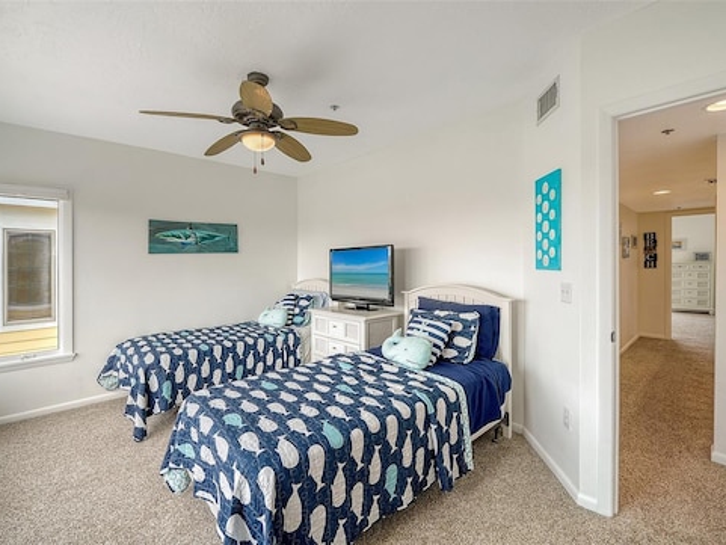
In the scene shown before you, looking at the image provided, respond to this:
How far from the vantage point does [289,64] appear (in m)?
2.16

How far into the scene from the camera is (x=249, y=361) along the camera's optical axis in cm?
340

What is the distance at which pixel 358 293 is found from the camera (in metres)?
3.72

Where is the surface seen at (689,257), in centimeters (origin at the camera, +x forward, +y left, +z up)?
(904, -851, 40)

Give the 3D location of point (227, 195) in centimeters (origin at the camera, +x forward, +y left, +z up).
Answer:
(437, 165, 95)

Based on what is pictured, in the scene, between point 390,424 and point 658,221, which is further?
point 658,221

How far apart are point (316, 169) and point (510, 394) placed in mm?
3504

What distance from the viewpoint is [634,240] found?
5.90 metres

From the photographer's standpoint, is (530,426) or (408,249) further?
(408,249)

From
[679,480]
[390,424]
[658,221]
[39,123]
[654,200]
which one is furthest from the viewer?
[658,221]

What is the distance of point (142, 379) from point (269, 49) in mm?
2550

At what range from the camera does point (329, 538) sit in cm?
150

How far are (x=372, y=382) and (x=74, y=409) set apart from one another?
3074mm

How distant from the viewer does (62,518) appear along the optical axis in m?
1.94

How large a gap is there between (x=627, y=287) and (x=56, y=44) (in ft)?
23.1

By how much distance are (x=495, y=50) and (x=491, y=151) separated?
0.97 meters

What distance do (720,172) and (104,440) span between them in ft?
15.7

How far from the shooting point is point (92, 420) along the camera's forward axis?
3.14 meters

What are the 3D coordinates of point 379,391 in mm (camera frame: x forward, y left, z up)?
(1996, -98, -671)

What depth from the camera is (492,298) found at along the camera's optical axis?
278 centimetres

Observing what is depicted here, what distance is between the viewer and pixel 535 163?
2.50 m

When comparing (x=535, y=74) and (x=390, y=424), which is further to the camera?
(x=535, y=74)

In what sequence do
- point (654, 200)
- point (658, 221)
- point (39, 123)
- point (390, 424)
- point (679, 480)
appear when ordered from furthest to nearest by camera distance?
point (658, 221), point (654, 200), point (39, 123), point (679, 480), point (390, 424)
